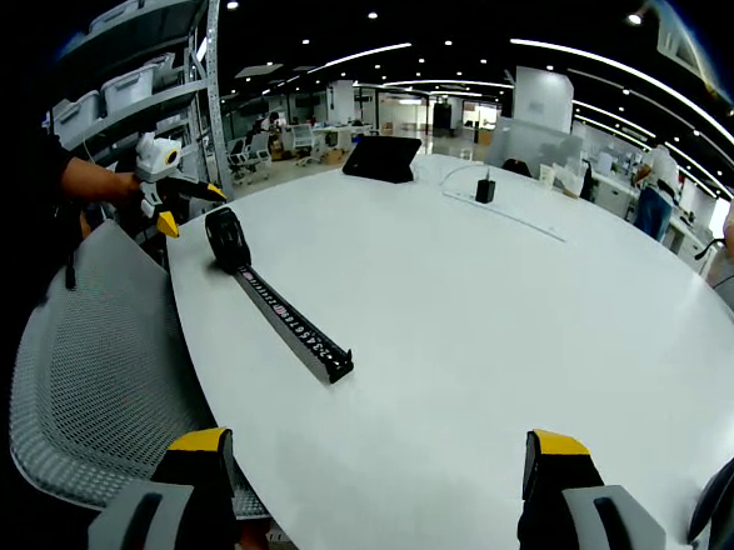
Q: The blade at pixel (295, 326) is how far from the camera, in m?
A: 0.241 meters
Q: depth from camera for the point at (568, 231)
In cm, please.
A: 43.4 centimeters
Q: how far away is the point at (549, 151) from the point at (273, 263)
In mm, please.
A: 1223 millimeters
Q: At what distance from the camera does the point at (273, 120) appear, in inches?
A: 167.3 inches
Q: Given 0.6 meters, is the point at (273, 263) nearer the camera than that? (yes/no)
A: yes
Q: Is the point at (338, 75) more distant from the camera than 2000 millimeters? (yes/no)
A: yes
